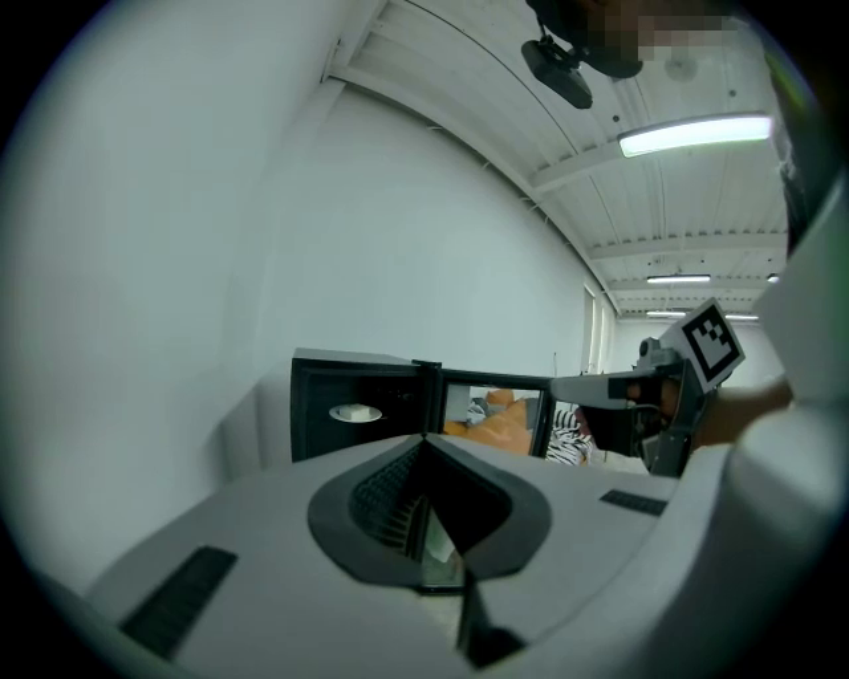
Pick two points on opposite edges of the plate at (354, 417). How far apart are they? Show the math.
Real span ≈ 15.1 cm
Opposite edges: (329, 413), (381, 413)
Span in the image = 381 − 329 = 52 px
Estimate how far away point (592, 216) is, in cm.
188.1
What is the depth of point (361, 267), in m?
0.934
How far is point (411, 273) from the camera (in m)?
1.085
